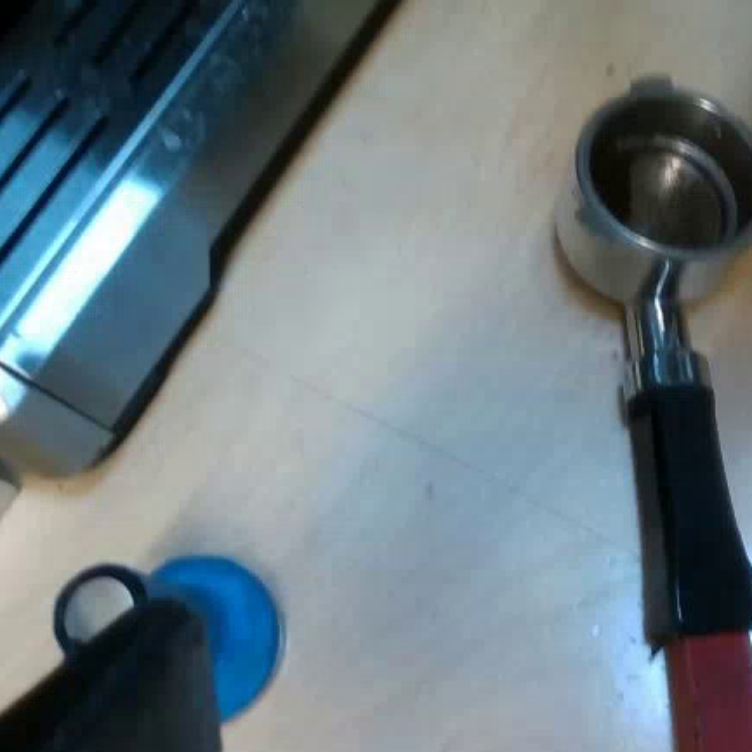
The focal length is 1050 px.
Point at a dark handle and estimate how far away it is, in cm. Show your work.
Pixel: (700, 584)
Edges: (666, 388), (705, 632)
Span in pixels = √((705 - 666)² + (632 - 388)²) = 247 px
Actual span ≈ 7.0 cm
Distance from the camera = focal length × actual span / span in pixels = 1050 × 7.0 / 247 = 29.8 cm
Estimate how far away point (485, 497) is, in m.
0.328
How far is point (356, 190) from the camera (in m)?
0.367
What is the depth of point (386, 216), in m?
0.363
